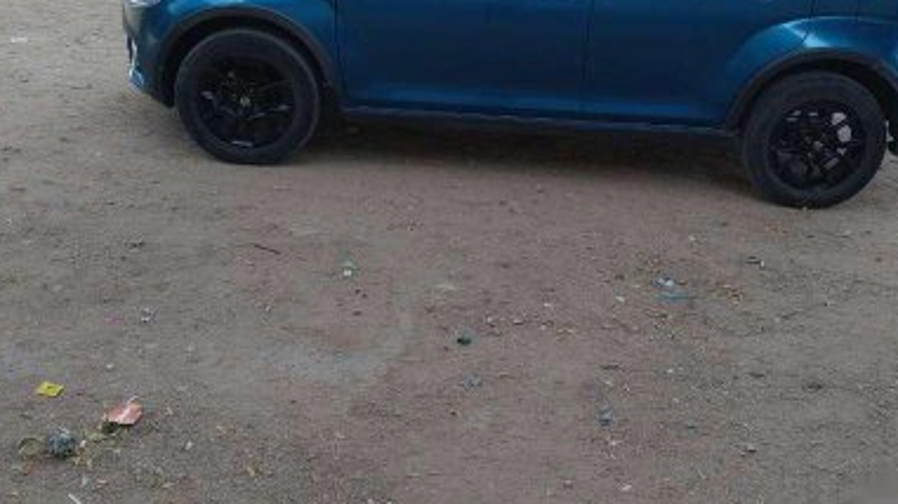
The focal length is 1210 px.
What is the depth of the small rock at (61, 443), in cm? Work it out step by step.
Opposite edges: (44, 444), (80, 444)
Actual size: about 10.8 cm
Size in the image = 80 - 44 = 36 px
Depth = focal length * actual size / size in the image = 1210 * 10.8 / 36 = 363.0 cm
